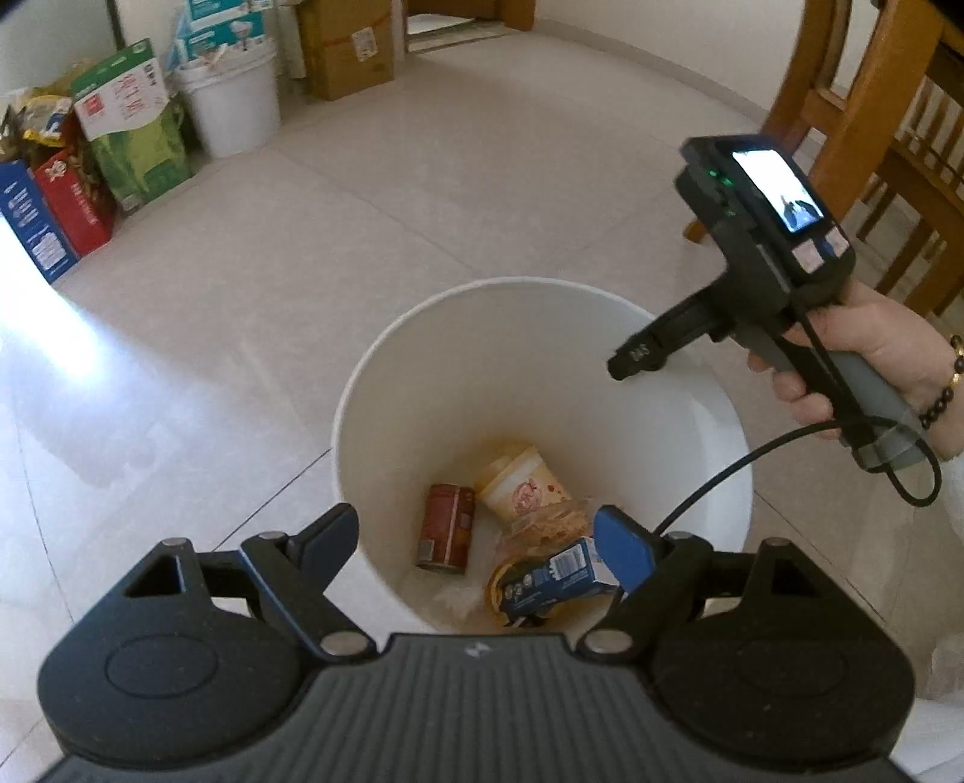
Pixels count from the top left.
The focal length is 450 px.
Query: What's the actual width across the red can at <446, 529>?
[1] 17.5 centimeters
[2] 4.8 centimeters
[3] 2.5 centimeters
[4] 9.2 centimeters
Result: [2] 4.8 centimeters
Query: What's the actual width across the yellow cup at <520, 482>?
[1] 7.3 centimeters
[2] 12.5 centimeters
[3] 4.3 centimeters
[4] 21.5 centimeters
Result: [1] 7.3 centimeters
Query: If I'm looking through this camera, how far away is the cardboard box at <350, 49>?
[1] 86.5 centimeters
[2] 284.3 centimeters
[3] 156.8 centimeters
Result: [1] 86.5 centimeters
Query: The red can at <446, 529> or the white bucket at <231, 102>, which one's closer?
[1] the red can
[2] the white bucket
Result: [1] the red can
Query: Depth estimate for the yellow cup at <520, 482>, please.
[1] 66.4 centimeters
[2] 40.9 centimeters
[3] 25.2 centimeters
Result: [2] 40.9 centimeters
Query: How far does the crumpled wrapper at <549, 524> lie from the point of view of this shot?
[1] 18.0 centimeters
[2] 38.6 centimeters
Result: [2] 38.6 centimeters
